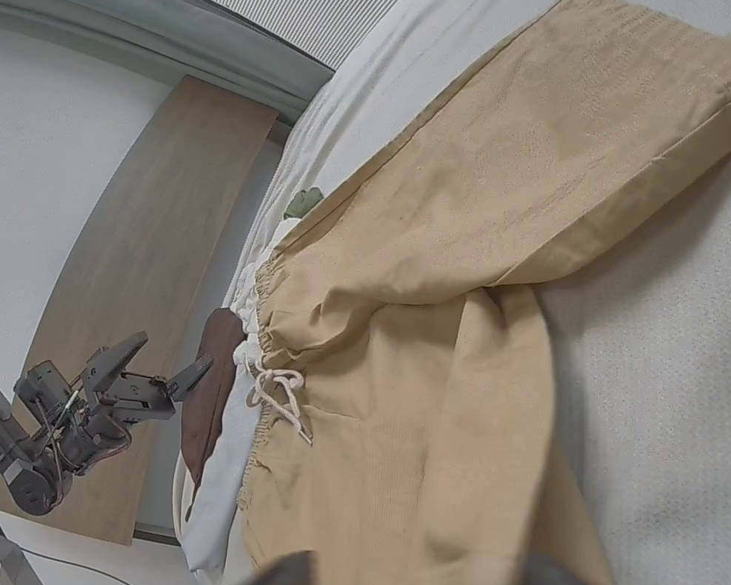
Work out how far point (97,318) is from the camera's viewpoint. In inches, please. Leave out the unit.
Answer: 37.1
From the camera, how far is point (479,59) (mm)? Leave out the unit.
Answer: 305
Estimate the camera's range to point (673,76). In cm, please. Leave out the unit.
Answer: 12.9
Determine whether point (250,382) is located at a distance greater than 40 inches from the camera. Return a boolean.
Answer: False
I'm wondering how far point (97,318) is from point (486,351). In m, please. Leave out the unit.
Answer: 1.113
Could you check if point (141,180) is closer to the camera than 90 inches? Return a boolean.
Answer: True
